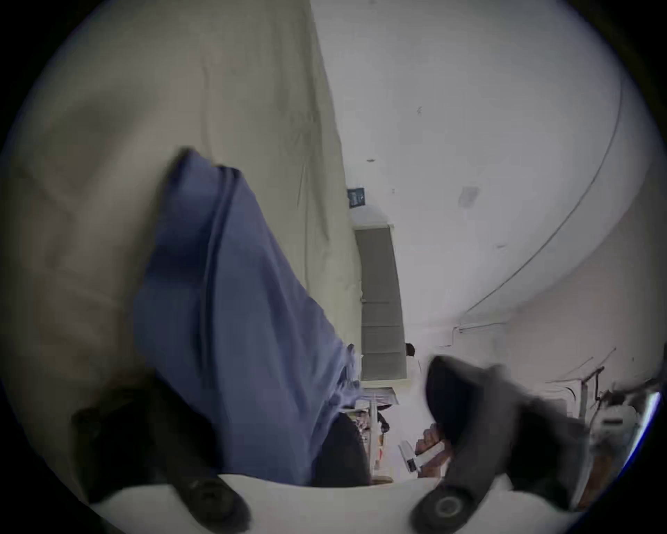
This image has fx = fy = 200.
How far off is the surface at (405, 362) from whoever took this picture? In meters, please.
1.040m

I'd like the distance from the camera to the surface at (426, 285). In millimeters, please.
2634mm

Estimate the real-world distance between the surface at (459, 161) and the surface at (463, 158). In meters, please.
0.040m

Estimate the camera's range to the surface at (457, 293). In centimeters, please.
284.6cm

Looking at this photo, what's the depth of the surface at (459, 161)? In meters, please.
1.016m

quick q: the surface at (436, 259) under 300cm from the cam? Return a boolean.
true

